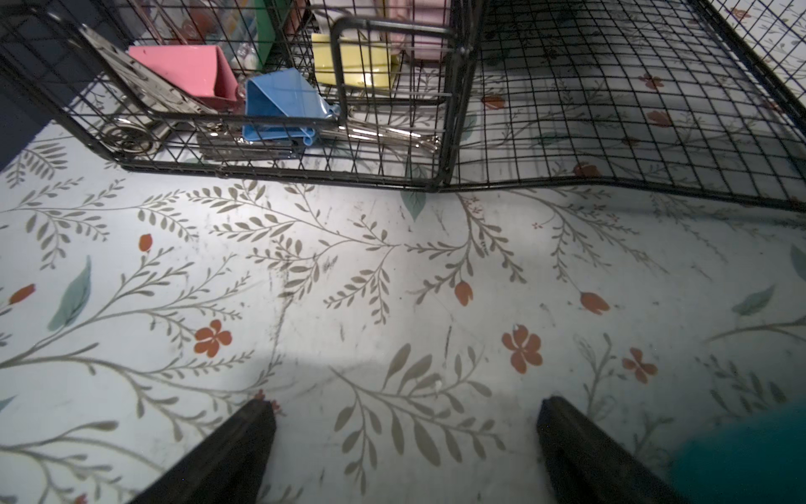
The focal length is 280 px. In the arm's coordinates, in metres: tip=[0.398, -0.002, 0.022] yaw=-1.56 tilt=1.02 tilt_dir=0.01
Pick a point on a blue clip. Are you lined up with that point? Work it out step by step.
Blue clip: pixel (279, 104)
Going straight down, the gripper lands at: (402, 413)
Gap right in the picture ≈ -0.056 m
Gap up in the picture ≈ 0.111 m
Picture right, in the arm's axes = (cos(yaw), sin(yaw)) = (cos(-1.56), sin(-1.56)) = (0.011, -1.000)
Picture up, in the arm's axes = (-sin(yaw), cos(yaw)) = (1.000, 0.011)
Move = gap right × picture right + gap up × picture up = -0.056 × (0.011, -1.000) + 0.111 × (1.000, 0.011) = (0.110, 0.057) m
New position = tip + move = (0.398, -0.002) + (0.110, 0.057) = (0.508, 0.055) m
Distance to move = √(0.110² + 0.057²) = 0.124 m
Lined up (within 0.02 m)? 0.124 ≥ 0.02, so no
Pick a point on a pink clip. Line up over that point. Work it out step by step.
Pink clip: pixel (187, 70)
Going straight down, the gripper lands at: (402, 413)
Gap right in the picture ≈ -0.112 m
Gap up in the picture ≈ 0.145 m
Picture right, in the arm's axes = (cos(yaw), sin(yaw)) = (cos(-1.56), sin(-1.56)) = (0.011, -1.000)
Picture up, in the arm's axes = (-sin(yaw), cos(yaw)) = (1.000, 0.011)
Move = gap right × picture right + gap up × picture up = -0.112 × (0.011, -1.000) + 0.145 × (1.000, 0.011) = (0.144, 0.114) m
New position = tip + move = (0.398, -0.002) + (0.144, 0.114) = (0.542, 0.112) m
Distance to move = √(0.144² + 0.114²) = 0.184 m
Lined up to begin with (within 0.02 m)? 0.184 ≥ 0.02, so no
